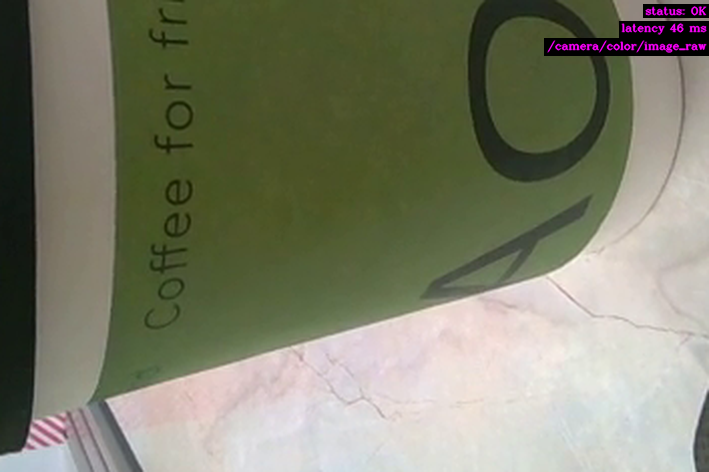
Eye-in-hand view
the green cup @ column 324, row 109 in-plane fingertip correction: 0.0 centimeters to the left, 3.6 centimeters up
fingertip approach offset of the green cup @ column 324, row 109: 1.2 centimeters
